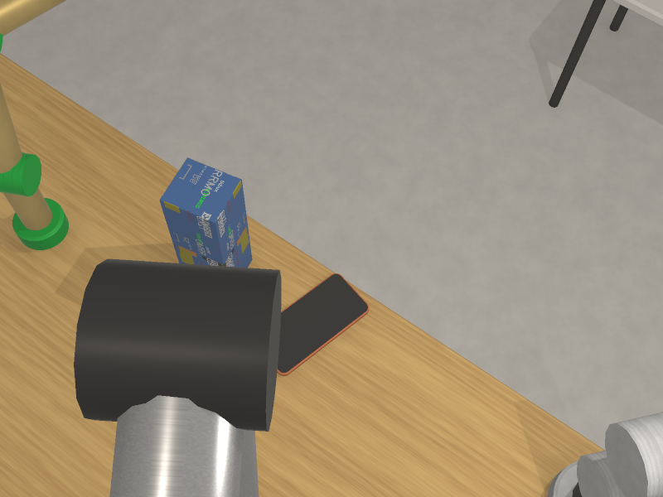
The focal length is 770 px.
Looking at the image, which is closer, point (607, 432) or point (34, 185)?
point (607, 432)

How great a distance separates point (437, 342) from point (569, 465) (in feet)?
0.757

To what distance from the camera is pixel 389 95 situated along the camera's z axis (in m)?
2.256

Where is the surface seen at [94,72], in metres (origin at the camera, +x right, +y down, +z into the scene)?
(-0.691, -0.514, 2.262)

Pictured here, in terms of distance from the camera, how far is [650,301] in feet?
6.462

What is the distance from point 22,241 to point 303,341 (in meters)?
0.427

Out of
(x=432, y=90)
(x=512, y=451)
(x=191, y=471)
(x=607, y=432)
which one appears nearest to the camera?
(x=191, y=471)

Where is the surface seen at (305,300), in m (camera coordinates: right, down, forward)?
(-0.036, 0.072, 1.082)

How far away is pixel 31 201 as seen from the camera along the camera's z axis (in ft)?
3.392

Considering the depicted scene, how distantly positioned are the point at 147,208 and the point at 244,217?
0.224 m

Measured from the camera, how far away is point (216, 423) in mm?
383

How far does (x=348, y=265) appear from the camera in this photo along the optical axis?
1.990 metres

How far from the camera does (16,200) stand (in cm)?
101.9

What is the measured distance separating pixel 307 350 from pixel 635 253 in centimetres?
129.5

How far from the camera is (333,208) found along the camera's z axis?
2070mm

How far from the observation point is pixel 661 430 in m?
0.733

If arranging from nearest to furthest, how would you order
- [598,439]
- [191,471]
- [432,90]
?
[191,471] → [598,439] → [432,90]

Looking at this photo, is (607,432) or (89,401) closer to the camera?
(89,401)

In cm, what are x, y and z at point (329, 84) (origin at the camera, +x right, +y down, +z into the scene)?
(-0.6, -47.9, 226.7)

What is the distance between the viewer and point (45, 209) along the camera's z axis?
107.4 cm

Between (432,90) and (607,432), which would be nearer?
(607,432)

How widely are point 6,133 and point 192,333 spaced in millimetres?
673

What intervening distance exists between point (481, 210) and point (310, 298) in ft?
3.610
